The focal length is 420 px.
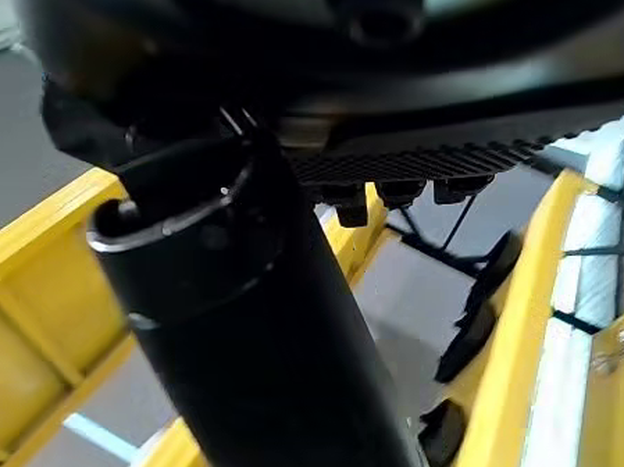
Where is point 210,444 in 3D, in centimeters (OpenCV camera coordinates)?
(-1.6, 3.2, 6.3)

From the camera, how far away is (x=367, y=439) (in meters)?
0.064

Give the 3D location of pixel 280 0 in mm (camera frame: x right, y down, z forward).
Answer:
(-3, -25, 49)

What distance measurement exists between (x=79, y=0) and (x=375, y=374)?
6.2cm

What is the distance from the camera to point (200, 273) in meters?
0.055

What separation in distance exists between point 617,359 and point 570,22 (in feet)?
3.852

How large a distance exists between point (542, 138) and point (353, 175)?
30mm

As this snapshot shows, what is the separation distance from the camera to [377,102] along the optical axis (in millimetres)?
56

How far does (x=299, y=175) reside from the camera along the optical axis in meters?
0.073

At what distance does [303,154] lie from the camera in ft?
0.217

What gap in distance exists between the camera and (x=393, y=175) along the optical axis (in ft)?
0.246

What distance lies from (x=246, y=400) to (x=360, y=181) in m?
0.042

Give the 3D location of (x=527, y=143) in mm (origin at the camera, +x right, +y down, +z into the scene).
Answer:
(33, -14, 64)

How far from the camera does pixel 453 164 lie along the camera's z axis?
0.070m

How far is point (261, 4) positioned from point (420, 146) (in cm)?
2.8

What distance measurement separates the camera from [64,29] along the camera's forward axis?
0.053 m

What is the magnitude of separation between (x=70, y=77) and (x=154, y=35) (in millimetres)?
13

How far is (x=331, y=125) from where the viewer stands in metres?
0.059
